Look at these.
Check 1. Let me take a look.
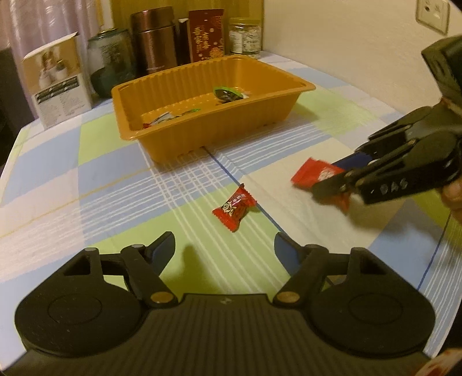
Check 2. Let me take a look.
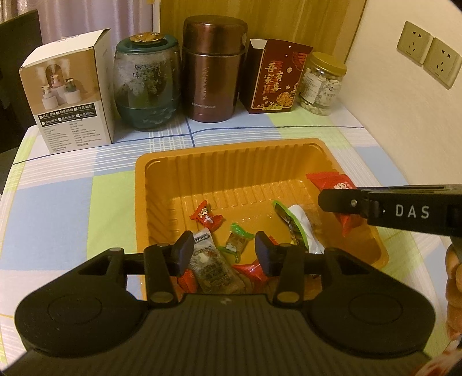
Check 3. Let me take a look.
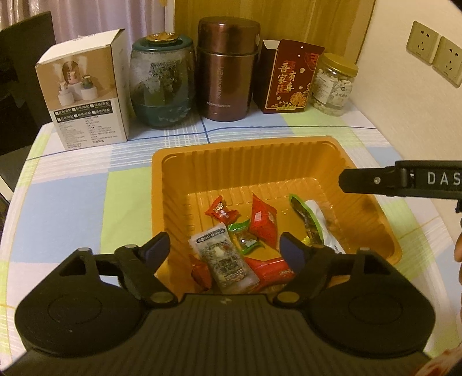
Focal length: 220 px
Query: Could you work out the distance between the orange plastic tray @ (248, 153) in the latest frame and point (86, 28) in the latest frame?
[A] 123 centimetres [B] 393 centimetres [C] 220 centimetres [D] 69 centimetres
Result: [A] 123 centimetres
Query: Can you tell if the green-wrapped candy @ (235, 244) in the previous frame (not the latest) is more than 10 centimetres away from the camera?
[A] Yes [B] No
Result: [A] Yes
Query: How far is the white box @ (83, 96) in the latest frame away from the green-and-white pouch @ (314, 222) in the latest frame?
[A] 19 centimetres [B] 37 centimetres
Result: [B] 37 centimetres
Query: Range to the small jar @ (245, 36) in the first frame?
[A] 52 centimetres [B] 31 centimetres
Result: [A] 52 centimetres
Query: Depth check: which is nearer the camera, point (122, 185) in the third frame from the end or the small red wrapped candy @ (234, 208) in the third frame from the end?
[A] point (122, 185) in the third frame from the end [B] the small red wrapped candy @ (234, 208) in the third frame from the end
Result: [B] the small red wrapped candy @ (234, 208) in the third frame from the end
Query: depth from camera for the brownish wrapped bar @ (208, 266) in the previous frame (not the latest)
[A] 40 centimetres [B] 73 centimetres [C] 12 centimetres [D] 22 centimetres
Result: [D] 22 centimetres
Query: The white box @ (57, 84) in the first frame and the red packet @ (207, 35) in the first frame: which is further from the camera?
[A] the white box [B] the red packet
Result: [B] the red packet
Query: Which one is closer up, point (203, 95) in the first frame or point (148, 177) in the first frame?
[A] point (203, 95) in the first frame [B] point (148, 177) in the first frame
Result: [B] point (148, 177) in the first frame
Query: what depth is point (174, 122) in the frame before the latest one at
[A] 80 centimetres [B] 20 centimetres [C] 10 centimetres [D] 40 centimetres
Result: [D] 40 centimetres
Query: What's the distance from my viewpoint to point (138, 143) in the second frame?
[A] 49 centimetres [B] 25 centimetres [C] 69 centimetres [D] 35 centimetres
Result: [D] 35 centimetres
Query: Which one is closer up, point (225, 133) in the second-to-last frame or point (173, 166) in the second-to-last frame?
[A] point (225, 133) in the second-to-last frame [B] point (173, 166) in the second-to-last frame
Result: [B] point (173, 166) in the second-to-last frame
